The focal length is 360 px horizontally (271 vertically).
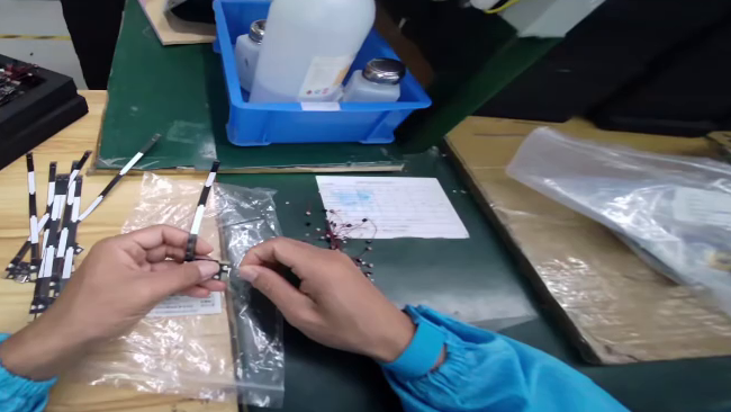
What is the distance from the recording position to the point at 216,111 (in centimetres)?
40.5

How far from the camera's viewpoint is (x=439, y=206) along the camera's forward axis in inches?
18.37

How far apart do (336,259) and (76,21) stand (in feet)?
3.454

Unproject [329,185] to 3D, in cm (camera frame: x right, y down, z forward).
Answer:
(-4.0, -3.0, 42.2)

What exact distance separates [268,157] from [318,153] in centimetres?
5.9

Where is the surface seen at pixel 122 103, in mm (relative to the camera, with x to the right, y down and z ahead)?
(-285, -165, 358)

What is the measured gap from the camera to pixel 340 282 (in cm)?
25.5

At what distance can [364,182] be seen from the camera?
0.446 metres

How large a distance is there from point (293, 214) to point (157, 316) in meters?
0.181

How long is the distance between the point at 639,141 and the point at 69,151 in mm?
759

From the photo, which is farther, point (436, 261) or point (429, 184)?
point (429, 184)

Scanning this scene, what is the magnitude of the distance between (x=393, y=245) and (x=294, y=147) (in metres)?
0.174

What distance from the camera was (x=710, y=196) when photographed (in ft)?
1.566

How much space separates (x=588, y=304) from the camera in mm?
439

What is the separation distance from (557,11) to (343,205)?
0.872 feet

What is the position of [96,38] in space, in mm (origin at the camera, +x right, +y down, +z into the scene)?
(-666, -579, 716)

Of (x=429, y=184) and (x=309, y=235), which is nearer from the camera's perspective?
(x=309, y=235)

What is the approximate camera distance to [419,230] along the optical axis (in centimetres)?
42.9

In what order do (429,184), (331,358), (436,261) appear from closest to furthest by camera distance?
(331,358) → (436,261) → (429,184)

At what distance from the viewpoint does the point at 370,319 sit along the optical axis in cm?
26.4

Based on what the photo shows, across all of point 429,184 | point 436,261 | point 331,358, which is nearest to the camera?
point 331,358

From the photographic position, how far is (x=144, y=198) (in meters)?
0.311
